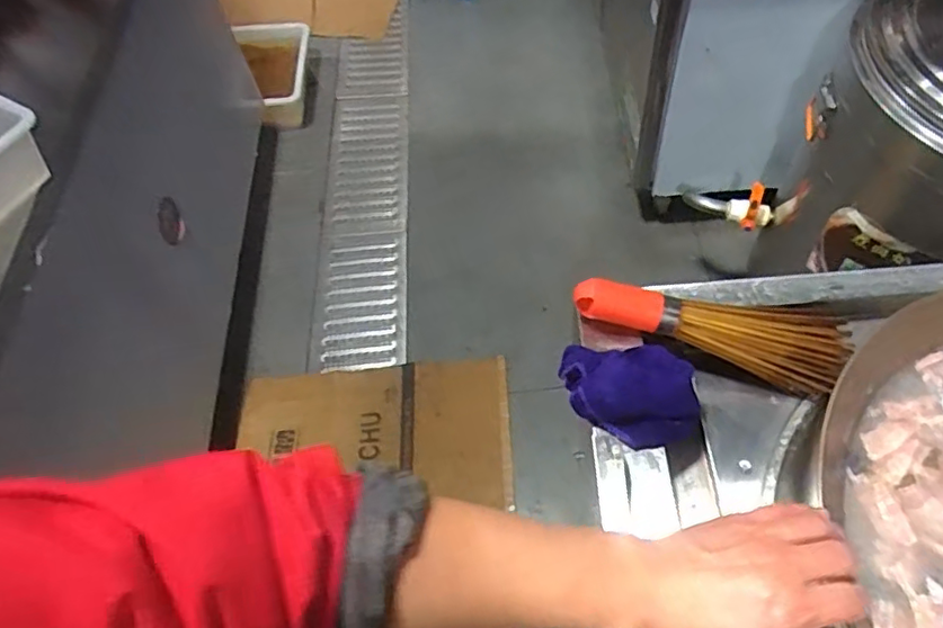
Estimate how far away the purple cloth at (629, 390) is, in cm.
68.2
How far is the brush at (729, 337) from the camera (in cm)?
74.4
